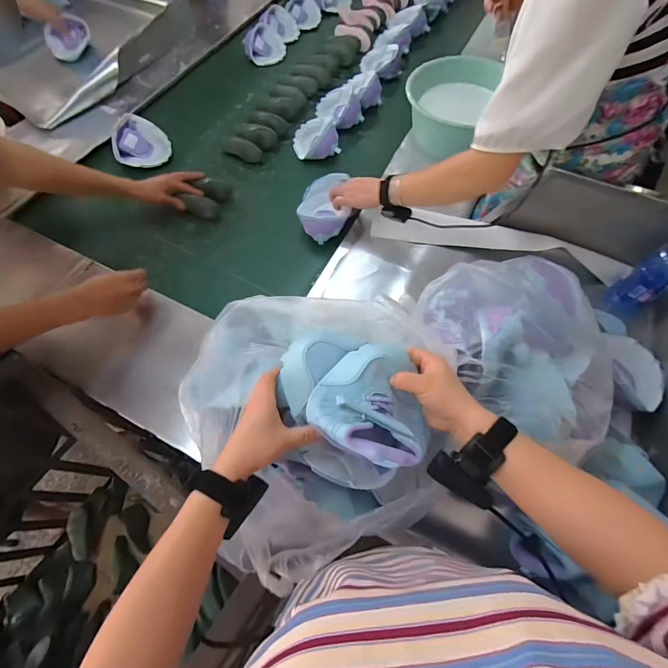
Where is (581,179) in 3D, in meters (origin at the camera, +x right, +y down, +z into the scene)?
(0.464, -0.290, 0.664)

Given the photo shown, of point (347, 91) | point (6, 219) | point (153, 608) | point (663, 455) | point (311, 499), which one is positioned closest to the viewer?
point (153, 608)

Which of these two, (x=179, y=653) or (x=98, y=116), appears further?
(x=98, y=116)

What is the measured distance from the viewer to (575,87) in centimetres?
50.3

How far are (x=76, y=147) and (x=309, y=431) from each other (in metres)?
1.15

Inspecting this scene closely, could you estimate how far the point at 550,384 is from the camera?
0.45 metres

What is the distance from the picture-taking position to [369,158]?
3.319ft

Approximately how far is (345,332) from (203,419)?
0.22 m

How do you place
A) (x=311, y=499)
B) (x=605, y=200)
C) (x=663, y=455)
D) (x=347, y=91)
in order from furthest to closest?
(x=347, y=91) > (x=605, y=200) > (x=663, y=455) > (x=311, y=499)

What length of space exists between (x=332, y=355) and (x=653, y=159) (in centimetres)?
79.2

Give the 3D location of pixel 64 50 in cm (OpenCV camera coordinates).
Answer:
(-89.5, -93.9, 117.3)

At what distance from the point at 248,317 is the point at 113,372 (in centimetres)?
45.2

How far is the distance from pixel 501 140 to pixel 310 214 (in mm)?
436

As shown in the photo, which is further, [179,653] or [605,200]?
[605,200]

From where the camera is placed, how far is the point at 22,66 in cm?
110.0

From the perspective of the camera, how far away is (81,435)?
0.58 meters

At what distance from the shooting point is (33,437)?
2.722 ft

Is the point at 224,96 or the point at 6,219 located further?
the point at 224,96

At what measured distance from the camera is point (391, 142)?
40.94 inches

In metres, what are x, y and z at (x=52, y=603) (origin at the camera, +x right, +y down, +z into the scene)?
(-0.730, 0.698, 0.917)

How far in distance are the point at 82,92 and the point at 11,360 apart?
865 mm

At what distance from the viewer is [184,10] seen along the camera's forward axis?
1.23 m

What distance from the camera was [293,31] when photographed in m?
1.30
